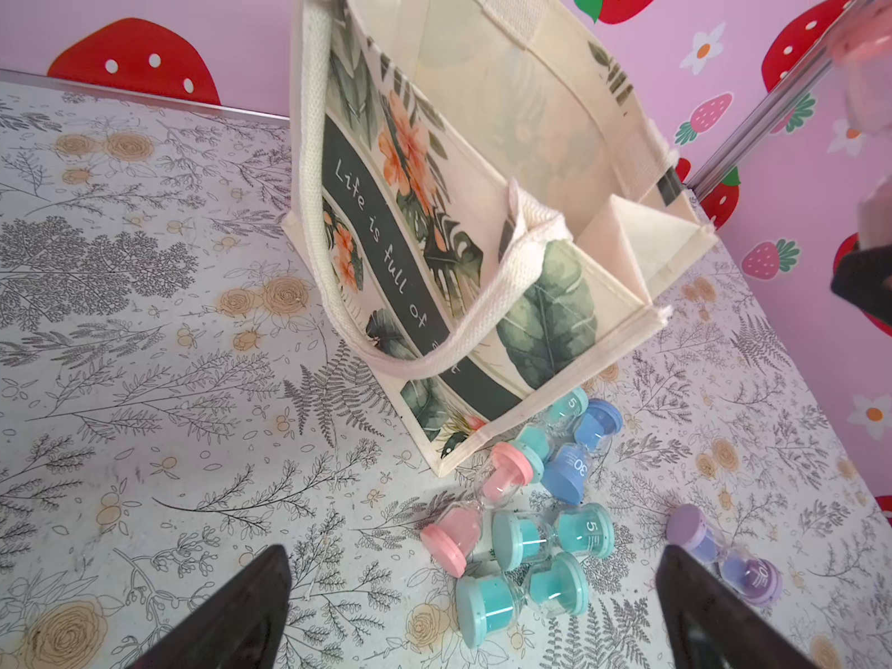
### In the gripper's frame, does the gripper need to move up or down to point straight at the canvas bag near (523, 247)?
up

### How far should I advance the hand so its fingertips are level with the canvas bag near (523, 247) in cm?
8.7 cm

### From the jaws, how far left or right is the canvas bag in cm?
1.8 cm to the right

